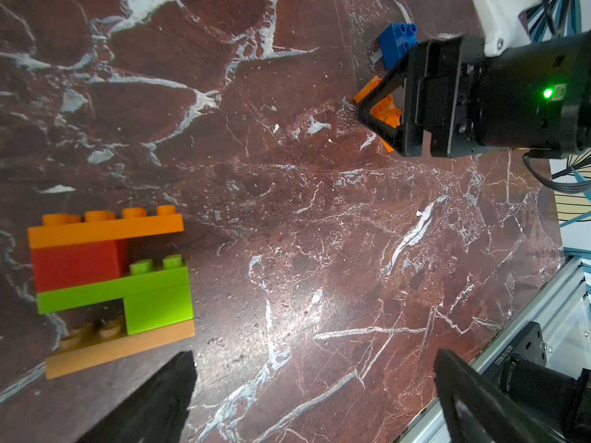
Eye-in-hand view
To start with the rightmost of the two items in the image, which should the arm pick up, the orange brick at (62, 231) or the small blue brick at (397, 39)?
the small blue brick
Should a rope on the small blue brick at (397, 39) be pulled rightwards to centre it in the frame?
no
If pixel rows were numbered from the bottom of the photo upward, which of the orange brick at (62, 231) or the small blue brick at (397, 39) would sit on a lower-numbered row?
the orange brick
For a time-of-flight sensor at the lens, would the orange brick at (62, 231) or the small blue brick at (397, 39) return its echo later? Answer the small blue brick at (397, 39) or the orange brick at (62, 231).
the small blue brick
